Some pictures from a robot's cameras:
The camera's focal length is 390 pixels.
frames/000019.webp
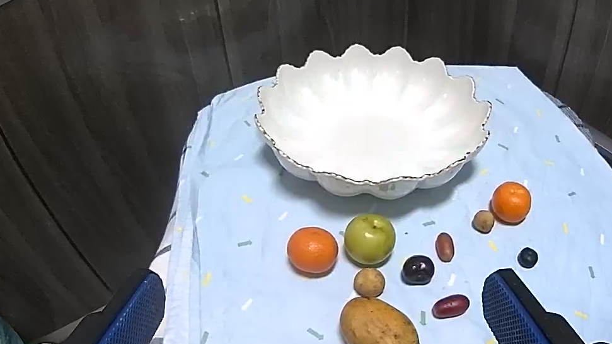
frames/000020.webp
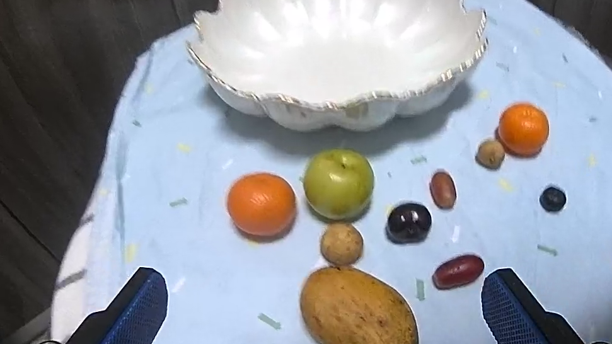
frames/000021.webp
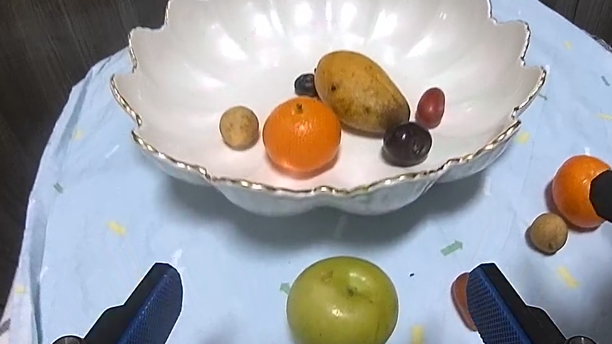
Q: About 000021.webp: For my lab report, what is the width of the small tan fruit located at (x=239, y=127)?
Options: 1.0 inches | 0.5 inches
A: 1.0 inches
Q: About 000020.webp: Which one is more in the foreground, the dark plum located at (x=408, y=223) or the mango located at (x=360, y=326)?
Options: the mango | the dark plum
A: the mango
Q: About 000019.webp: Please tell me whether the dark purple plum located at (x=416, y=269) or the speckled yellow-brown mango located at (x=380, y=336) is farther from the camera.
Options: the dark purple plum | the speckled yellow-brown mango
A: the dark purple plum
